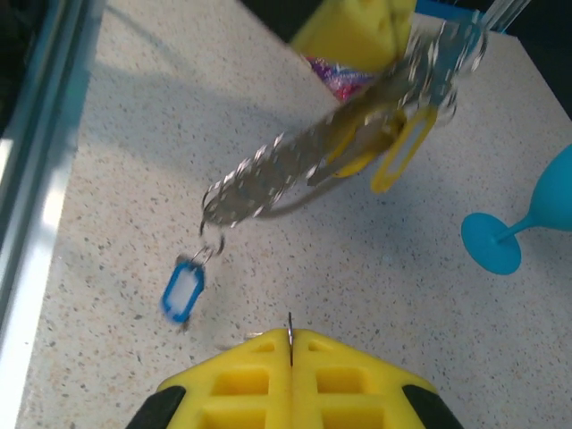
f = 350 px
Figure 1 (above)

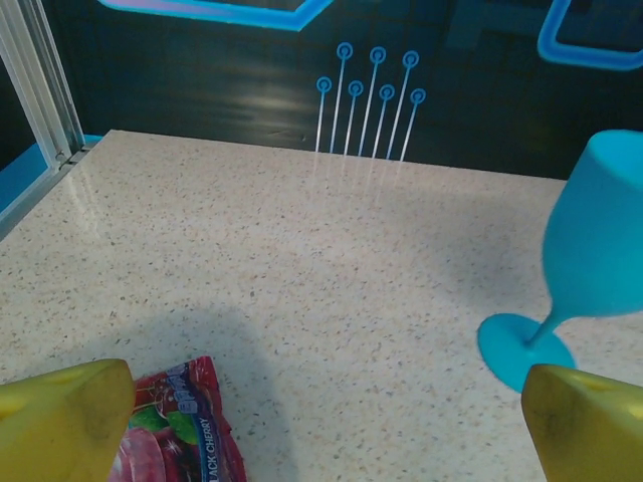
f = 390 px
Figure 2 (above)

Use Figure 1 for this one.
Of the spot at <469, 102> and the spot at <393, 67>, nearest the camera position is the spot at <393, 67>.
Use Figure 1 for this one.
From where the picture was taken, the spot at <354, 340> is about 28.9 centimeters away.
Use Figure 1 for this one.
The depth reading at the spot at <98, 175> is 29.6 centimeters.
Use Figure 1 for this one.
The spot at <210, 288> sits 27.7 centimeters from the camera.
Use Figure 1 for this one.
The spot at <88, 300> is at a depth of 24.8 centimeters.
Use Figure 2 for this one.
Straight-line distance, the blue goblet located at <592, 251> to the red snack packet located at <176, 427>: 23.8 centimeters.
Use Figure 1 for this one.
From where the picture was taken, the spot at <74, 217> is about 27.3 centimeters away.
